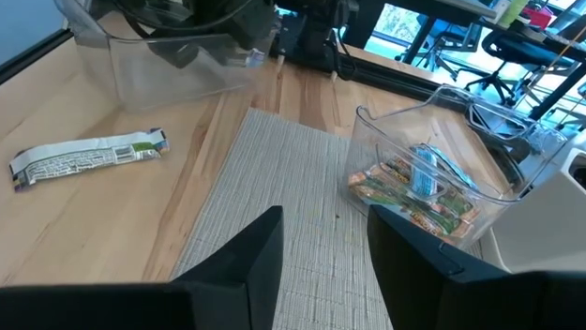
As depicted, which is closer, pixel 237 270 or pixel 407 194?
pixel 237 270

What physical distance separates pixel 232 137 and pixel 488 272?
0.357 meters

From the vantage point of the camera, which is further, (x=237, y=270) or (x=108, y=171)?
(x=108, y=171)

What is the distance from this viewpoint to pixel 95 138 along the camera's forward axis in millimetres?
332

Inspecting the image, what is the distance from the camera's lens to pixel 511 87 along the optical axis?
311.5cm

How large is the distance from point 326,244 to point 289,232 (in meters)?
0.041

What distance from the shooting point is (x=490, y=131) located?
59.1 centimetres

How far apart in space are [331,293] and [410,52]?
2765mm

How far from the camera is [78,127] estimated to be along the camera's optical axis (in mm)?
333

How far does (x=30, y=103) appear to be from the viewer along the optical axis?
1.112 ft

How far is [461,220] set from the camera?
0.298m

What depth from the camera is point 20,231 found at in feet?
0.796

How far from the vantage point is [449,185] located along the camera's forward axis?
0.278m

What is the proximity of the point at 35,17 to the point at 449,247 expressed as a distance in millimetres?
628

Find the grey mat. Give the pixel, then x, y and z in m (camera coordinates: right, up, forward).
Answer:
(273, 183), at (-0.023, -0.021, 0.356)

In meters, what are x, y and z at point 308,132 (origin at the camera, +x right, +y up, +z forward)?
(0.024, 0.047, 0.449)

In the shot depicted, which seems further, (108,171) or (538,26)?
(538,26)

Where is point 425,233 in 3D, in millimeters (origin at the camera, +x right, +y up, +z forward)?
(34, -18, 79)
